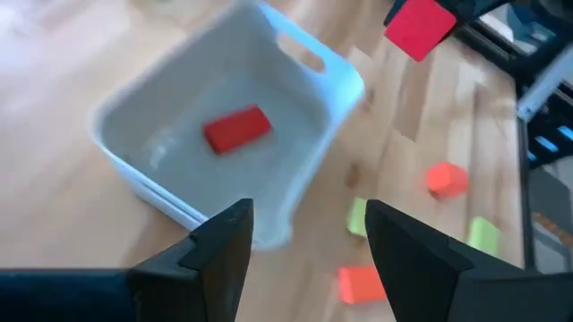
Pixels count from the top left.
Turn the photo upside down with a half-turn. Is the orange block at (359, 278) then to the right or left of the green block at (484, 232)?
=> right
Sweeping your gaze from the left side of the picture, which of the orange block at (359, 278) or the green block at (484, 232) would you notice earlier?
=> the orange block
